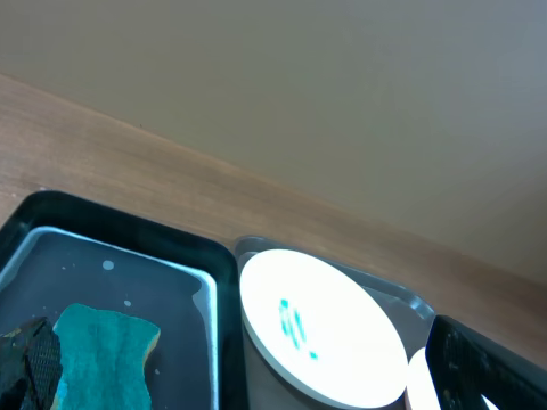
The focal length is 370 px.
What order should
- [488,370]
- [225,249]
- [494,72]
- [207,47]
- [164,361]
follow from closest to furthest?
[488,370], [164,361], [225,249], [207,47], [494,72]

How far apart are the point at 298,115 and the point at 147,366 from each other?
45.4cm

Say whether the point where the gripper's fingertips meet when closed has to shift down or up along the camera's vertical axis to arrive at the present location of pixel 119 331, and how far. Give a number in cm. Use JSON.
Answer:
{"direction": "down", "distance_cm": 4.9}

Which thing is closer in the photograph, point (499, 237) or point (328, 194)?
point (328, 194)

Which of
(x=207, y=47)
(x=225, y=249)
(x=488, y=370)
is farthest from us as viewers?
(x=207, y=47)

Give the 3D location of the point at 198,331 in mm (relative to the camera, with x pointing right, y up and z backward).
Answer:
(-62, -105, -301)

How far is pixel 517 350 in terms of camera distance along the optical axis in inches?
22.32

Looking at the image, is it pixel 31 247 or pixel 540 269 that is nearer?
pixel 31 247

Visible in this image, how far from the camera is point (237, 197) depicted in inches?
21.23

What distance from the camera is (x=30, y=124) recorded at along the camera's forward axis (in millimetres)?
434

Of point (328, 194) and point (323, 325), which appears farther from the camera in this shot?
point (328, 194)

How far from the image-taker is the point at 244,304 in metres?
0.328

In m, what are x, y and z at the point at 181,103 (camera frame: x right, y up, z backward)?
(-0.143, 0.159, -0.566)

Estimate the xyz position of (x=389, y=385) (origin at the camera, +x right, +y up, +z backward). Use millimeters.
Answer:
(102, -160, -335)

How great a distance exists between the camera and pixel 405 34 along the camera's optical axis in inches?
22.10

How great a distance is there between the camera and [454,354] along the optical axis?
8.7 centimetres

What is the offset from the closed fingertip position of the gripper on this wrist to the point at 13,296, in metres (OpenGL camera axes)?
(-0.175, -0.031, -0.150)

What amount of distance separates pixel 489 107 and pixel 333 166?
0.273 metres

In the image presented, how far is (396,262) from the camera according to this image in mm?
619

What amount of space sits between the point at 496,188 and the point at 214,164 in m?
0.541

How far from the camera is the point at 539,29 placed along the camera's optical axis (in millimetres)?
585

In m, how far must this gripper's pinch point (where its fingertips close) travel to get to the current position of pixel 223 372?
0.206

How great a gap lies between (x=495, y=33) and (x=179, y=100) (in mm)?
487

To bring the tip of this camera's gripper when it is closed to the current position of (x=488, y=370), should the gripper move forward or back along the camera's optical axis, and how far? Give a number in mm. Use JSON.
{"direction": "back", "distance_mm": 20}

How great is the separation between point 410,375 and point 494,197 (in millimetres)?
521

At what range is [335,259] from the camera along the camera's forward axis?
529mm

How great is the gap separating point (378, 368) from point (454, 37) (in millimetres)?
490
